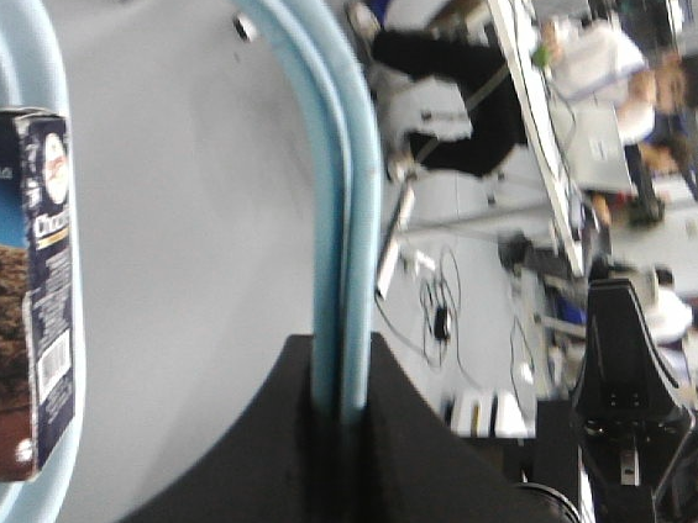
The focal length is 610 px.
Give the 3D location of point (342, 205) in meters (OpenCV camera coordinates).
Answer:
(-0.001, -0.009, 0.092)

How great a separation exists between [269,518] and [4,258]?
0.189 metres

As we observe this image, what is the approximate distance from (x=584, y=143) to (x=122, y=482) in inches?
63.55

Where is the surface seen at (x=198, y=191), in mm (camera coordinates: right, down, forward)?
(-363, -168, 1449)

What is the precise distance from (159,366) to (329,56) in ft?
4.190

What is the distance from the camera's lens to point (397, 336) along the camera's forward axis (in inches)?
87.79

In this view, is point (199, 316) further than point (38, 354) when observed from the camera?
Yes

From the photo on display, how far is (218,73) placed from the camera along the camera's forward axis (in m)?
1.562

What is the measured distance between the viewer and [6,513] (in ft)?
0.834

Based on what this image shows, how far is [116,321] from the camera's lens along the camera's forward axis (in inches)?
47.23

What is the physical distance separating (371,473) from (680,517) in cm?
35.7

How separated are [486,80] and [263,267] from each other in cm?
111.4

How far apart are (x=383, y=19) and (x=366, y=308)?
2.607 m

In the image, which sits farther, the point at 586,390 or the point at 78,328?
the point at 586,390

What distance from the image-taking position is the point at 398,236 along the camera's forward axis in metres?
2.333

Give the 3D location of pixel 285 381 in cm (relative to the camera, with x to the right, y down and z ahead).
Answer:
(-1.0, 1.8, 9.4)

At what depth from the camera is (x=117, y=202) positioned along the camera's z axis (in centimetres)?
124.2

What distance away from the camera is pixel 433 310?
2.540 m

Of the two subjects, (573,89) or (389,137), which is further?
(389,137)

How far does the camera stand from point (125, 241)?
4.090ft

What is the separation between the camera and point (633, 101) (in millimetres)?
2188

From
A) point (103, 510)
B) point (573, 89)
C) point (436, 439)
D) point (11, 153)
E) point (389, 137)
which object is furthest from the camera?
point (389, 137)

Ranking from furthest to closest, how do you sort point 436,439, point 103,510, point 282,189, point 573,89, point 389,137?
point 389,137 > point 573,89 > point 282,189 > point 103,510 > point 436,439
